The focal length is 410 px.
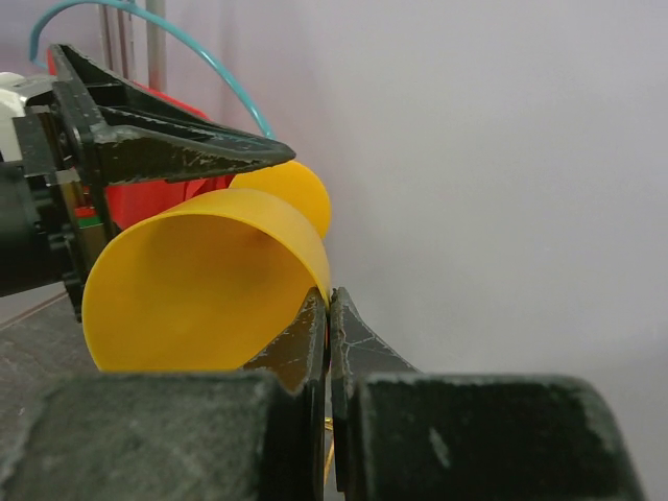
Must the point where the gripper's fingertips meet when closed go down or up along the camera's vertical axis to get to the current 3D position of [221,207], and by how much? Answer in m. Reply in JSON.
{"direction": "up", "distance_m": 0.032}

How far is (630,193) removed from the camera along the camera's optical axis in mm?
375

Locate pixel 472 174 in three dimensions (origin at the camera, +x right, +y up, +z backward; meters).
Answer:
(0.150, 0.083, -0.440)

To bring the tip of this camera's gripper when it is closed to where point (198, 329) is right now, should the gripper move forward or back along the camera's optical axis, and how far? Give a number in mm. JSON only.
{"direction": "forward", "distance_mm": 21}

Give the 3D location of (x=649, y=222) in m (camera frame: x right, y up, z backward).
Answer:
(0.296, 0.027, -0.378)

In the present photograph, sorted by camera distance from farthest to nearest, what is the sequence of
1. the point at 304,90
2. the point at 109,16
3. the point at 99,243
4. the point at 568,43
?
the point at 109,16 → the point at 304,90 → the point at 568,43 → the point at 99,243

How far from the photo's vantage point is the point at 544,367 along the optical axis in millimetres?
496

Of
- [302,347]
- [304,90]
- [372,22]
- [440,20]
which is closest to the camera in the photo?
[302,347]

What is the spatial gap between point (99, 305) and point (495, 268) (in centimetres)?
43.0

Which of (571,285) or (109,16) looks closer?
(571,285)

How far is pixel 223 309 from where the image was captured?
179 millimetres

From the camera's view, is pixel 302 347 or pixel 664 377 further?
pixel 664 377

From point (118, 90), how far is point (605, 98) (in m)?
0.383

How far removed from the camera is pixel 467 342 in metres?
0.534

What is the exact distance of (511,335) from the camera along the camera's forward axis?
49.8cm

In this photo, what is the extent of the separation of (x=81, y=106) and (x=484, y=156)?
37.6 centimetres

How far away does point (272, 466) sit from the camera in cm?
3.6

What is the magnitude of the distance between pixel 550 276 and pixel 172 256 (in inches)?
16.26

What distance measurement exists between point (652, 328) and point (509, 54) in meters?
0.314

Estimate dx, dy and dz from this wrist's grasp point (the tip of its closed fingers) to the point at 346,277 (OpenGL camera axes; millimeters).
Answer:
(20, -20, -443)

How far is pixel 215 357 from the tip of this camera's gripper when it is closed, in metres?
0.056

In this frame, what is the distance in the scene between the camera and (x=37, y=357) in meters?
0.589

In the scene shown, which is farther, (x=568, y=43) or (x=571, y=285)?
(x=571, y=285)

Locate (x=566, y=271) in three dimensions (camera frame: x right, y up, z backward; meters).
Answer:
(0.249, -0.022, -0.434)

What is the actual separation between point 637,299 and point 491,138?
222 mm

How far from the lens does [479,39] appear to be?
383 millimetres

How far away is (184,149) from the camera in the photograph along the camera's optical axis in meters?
0.151
